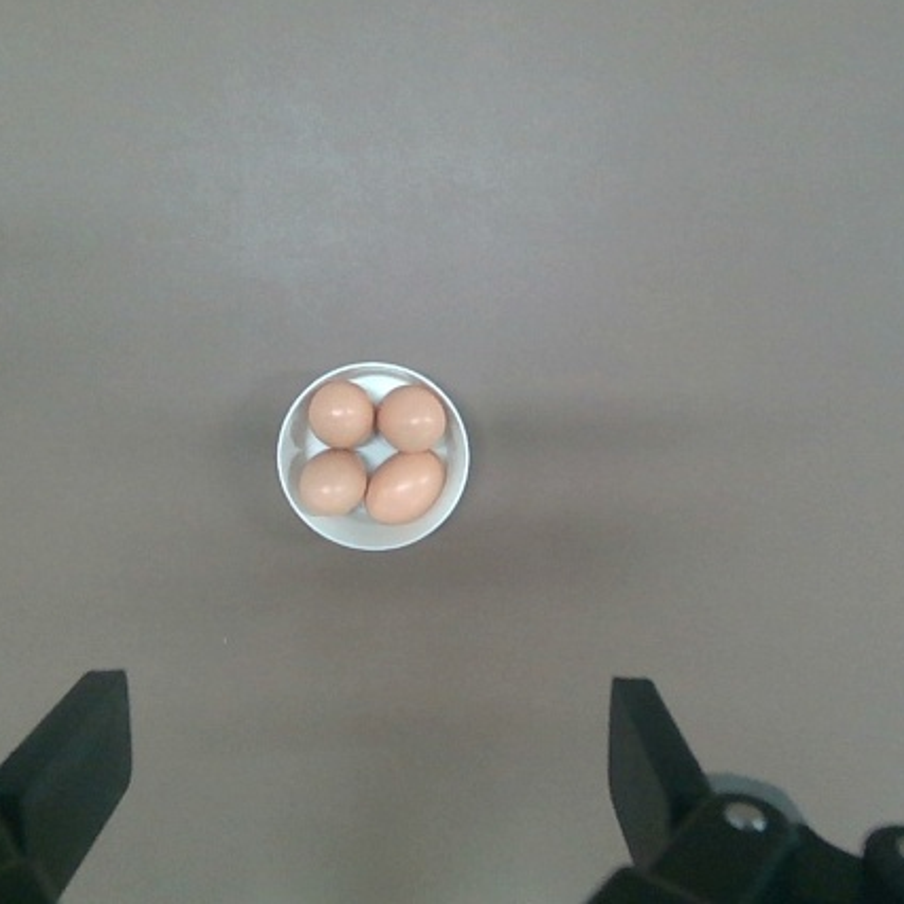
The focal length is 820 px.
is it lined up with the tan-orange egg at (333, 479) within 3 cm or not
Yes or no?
No
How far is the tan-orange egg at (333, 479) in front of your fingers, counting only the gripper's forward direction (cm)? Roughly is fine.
Roughly 34 cm
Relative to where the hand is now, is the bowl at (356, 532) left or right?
Left
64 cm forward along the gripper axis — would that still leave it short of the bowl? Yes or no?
No
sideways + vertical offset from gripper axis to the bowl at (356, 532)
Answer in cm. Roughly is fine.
Left by 3 cm, down by 7 cm
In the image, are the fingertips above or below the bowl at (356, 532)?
Below
